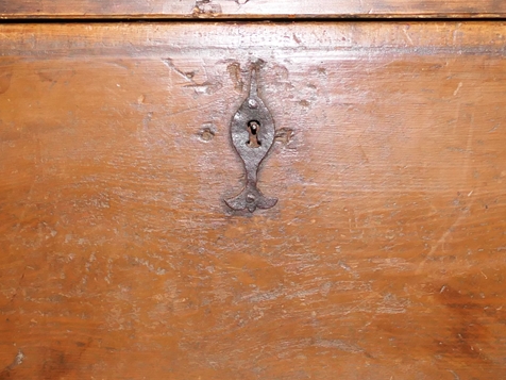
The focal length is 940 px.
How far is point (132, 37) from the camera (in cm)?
96.5
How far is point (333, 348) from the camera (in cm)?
103.8
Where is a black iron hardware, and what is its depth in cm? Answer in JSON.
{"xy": [251, 145], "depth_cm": 98.4}
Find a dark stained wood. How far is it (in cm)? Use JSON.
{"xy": [290, 5], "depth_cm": 93.4}
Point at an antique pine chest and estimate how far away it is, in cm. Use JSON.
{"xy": [262, 243], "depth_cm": 101.1}
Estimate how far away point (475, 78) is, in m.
0.96
